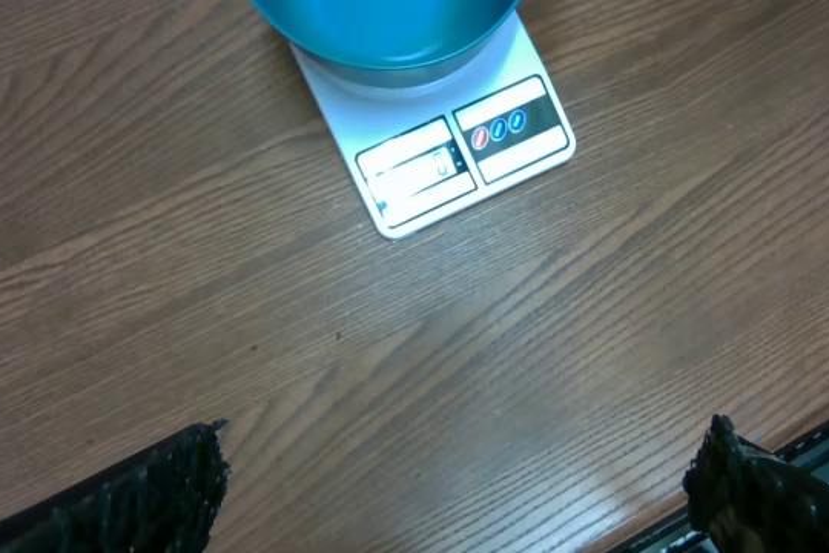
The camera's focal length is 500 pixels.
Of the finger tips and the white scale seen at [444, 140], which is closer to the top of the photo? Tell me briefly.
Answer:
The white scale seen at [444, 140] is nearer the top of the photo than the finger tips.
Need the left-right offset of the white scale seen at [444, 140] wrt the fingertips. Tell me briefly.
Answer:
Measured left/right from the fingertips, the white scale seen at [444, 140] sits 0.6 in left.
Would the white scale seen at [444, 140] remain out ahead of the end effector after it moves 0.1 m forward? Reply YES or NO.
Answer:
YES
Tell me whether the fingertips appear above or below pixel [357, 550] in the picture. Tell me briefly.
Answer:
The fingertips appear above pixel [357, 550] in the picture.
